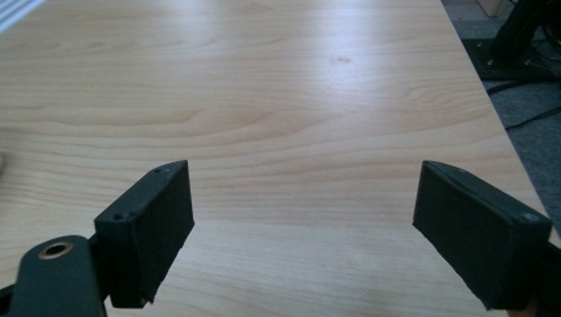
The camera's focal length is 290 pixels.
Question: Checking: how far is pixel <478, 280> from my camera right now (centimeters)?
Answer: The camera is 7.0 cm from pixel <478, 280>.

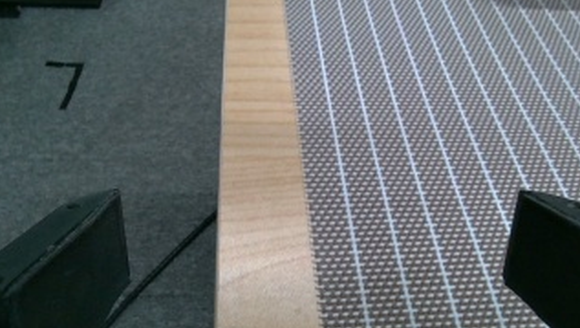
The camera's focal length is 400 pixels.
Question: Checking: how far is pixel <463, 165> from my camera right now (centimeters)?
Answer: The camera is 14.1 cm from pixel <463, 165>.

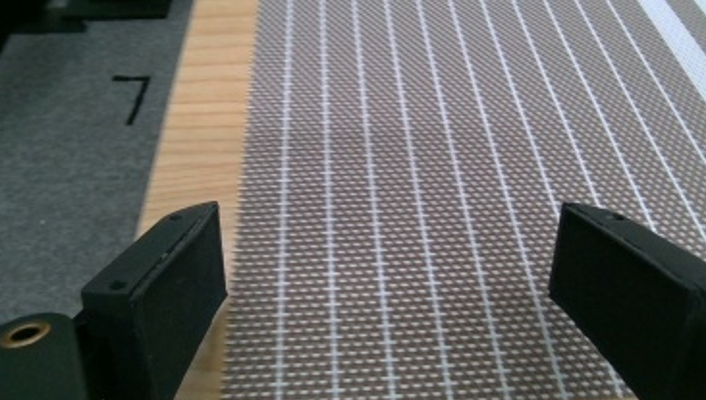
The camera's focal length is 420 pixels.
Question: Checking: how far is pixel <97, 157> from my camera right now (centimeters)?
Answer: The camera is 93.2 cm from pixel <97, 157>.

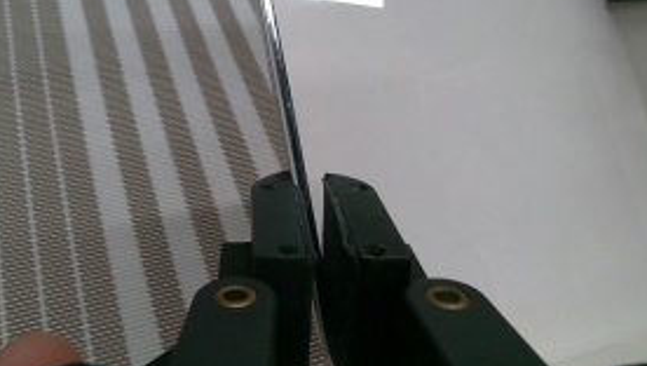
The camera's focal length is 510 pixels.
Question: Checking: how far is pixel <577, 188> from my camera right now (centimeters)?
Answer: The camera is 17.2 cm from pixel <577, 188>.

